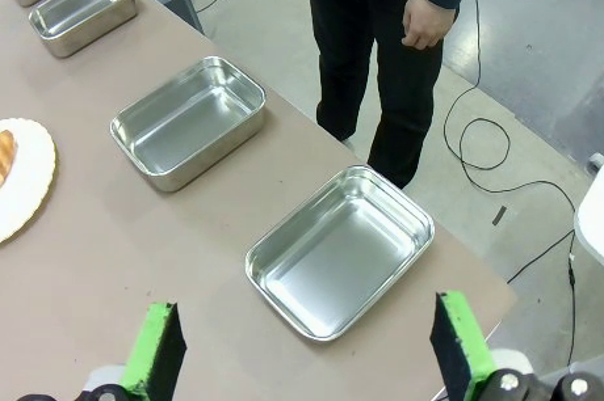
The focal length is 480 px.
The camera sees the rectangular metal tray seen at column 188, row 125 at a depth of 0.64 m.
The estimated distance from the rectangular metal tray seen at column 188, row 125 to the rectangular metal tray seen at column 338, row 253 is 0.27 m.
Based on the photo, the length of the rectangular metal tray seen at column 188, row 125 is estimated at 0.19 m.
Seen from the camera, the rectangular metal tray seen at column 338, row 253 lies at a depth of 0.53 m.
